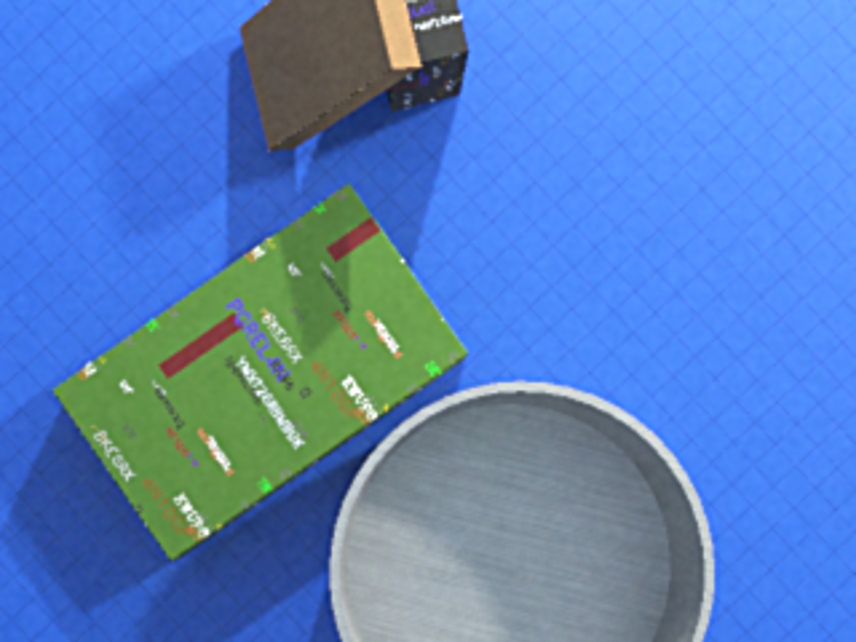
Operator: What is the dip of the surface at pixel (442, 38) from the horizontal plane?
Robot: 1°
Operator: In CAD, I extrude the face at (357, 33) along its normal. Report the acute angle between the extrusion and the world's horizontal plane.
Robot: 33°
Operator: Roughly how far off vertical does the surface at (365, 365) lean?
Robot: 90°
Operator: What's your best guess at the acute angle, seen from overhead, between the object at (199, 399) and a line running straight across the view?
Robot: 35°
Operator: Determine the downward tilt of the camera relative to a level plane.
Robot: 84°
